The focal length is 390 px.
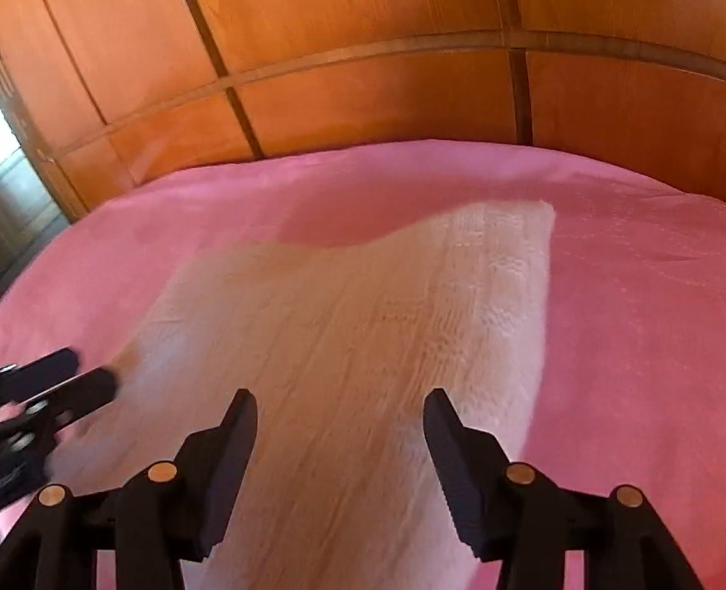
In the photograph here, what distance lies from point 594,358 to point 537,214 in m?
0.116

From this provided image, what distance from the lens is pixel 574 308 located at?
0.225m

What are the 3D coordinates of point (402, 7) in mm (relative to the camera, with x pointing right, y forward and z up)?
(46, 331, 296)

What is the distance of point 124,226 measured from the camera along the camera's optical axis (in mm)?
512

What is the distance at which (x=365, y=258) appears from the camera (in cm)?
28.9

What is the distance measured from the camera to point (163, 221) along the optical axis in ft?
1.531

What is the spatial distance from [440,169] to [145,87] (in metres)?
0.518

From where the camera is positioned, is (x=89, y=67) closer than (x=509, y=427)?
No

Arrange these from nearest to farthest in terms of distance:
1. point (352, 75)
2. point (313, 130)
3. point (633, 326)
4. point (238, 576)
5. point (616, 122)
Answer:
point (238, 576), point (633, 326), point (616, 122), point (352, 75), point (313, 130)

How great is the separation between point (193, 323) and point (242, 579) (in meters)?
0.210

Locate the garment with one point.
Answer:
(369, 322)

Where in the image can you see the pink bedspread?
[686, 354]

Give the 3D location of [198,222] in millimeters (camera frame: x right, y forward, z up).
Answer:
(-191, 432, 86)

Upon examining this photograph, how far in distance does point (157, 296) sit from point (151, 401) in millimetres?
133

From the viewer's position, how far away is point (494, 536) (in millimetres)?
65

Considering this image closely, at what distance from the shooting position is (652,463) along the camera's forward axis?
0.149 m

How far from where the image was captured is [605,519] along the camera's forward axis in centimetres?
6.4

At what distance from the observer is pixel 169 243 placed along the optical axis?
42.3cm

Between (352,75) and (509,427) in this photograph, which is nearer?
(509,427)
